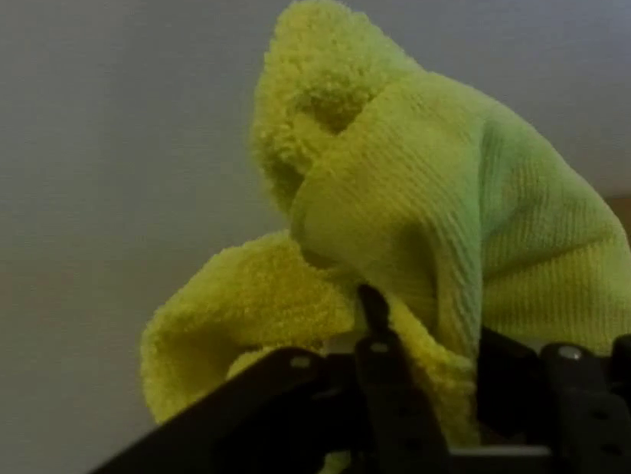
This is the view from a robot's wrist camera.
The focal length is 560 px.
Prompt: Camera distance of the surface at (514, 79) (m)?
Response: 0.320 m

Prompt: From where the camera sits, does the yellow towel at (402, 187) lie nearer than the surface at (37, 304)? True or false?
Response: true

Prompt: In this picture, how far from the camera is the surface at (58, 15) (m)?
Response: 0.280 m

Prompt: What's the distance to the surface at (19, 350) from the camera position (m)?
Response: 0.329 m

Prompt: What is the direct line distance between the yellow towel at (402, 187) and the surface at (58, 15) (m)?
Response: 0.231 m

Prompt: For this image, determine the depth of the surface at (619, 260). I need it in m.
Response: 0.158 m

Prompt: For this image, is the surface at (235, 120) less than 0.46 m away from the camera? True or false?
Response: true

